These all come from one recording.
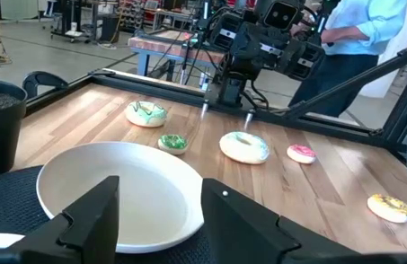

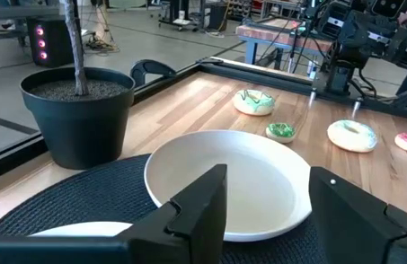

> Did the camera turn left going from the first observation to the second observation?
Yes.
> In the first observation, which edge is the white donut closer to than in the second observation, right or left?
Left.
